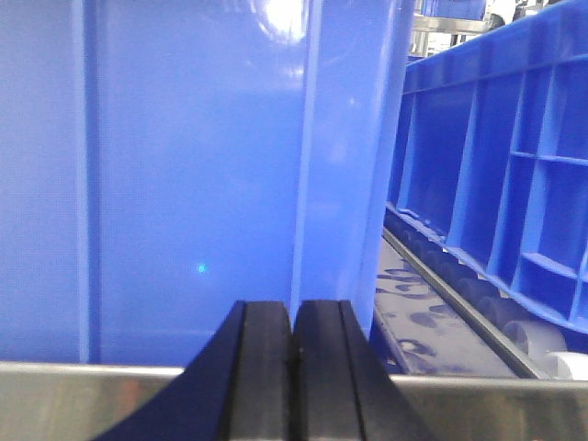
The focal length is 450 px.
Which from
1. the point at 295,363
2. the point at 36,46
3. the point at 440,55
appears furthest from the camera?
the point at 440,55

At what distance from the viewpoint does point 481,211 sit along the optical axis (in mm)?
297

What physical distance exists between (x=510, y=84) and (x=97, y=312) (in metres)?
0.249

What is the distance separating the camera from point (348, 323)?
0.314 ft

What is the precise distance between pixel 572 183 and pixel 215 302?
0.617ft

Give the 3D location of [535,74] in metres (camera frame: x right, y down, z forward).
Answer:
(0.132, -0.066, 0.242)

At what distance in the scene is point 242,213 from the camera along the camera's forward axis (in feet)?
0.610

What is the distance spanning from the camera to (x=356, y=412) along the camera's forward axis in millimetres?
71

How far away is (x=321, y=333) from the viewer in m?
0.092

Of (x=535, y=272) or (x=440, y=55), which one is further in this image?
(x=440, y=55)

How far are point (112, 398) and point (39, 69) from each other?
135 millimetres

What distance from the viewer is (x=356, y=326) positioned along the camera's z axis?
0.313 ft

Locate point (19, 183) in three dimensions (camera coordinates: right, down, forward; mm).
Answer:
(-103, -7, 178)

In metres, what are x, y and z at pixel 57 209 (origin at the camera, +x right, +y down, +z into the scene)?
(-0.088, 0.003, 0.178)

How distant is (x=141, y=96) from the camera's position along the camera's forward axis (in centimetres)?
16.8

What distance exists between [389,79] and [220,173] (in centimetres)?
7.7

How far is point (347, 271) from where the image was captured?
20.1 centimetres

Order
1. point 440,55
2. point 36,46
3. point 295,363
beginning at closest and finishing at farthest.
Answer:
point 295,363 → point 36,46 → point 440,55

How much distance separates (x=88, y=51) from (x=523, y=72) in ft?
0.721

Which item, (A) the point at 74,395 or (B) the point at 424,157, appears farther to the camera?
(B) the point at 424,157

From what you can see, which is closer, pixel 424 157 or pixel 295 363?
pixel 295 363

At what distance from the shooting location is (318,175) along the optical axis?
183 millimetres

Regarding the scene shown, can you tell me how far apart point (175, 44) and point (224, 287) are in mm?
99
